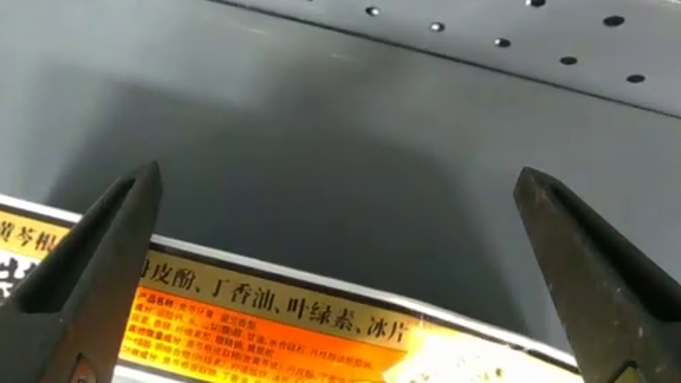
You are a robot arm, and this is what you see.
Which is farther away in this picture, pixel column 585, row 244 or pixel column 85, row 319?
Answer:
Pixel column 585, row 244.
Which is farther away in this picture, pixel column 624, row 314 or pixel column 45, row 229?
Answer:
Pixel column 45, row 229.
Tell me the distance from the viewpoint to pixel column 81, row 243. Use centimeters.
Answer:
8.9 cm.
How far does the camera sit from pixel column 634, row 293, in centimeters?
Answer:
9.3 cm.
So how far is pixel column 81, row 243 from pixel column 585, row 244, in centimeters?
Answer:
10.6 cm.
Camera distance of pixel column 630, row 261, in centimeters?
Answer:
9.6 cm.
